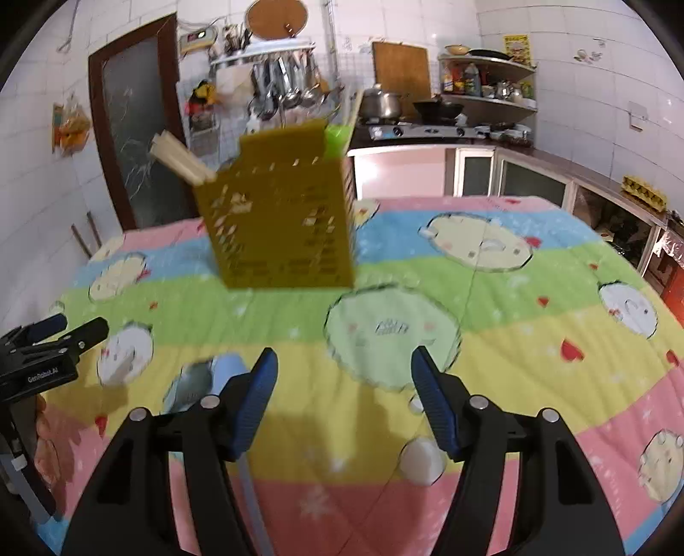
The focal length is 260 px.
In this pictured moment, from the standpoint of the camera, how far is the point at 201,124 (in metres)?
1.043

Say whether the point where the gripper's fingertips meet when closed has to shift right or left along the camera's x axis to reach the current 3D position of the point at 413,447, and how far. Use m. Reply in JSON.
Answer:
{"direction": "right", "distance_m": 0.042}

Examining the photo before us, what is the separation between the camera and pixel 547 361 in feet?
0.521

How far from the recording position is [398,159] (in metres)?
1.171

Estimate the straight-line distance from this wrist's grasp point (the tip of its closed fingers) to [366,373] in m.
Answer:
0.066

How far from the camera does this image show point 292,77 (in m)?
1.152

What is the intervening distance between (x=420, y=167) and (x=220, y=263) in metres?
1.244

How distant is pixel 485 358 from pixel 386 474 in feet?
0.380

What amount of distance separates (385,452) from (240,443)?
0.346 feet

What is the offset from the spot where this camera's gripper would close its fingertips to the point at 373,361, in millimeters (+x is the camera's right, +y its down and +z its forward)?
(22, 25, 64)

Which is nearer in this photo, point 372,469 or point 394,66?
point 372,469

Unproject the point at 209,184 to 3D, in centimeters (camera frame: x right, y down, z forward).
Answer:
(-12.8, -9.2, 21.9)

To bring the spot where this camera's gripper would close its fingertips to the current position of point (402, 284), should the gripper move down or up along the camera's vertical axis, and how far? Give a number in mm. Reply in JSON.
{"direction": "up", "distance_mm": 33}

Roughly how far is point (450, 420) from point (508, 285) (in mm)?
220

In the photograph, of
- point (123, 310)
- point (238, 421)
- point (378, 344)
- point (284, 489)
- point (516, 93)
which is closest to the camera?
point (238, 421)

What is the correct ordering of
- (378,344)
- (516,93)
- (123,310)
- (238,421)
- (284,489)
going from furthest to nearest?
1. (516,93)
2. (123,310)
3. (378,344)
4. (284,489)
5. (238,421)

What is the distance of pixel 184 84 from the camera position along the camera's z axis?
98.2cm

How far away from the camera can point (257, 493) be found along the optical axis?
0.115 m

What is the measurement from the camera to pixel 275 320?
23.9cm

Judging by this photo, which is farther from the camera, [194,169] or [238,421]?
[194,169]

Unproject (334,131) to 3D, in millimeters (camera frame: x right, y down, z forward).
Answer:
(-7, -118, 184)

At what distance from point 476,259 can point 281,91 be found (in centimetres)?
143.6

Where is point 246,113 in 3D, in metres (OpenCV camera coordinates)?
(-0.561, -0.965, 1.229)

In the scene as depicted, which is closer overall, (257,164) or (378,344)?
(378,344)

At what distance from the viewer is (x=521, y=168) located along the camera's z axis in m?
1.119

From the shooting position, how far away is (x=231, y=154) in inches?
52.83

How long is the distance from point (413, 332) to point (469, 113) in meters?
2.153
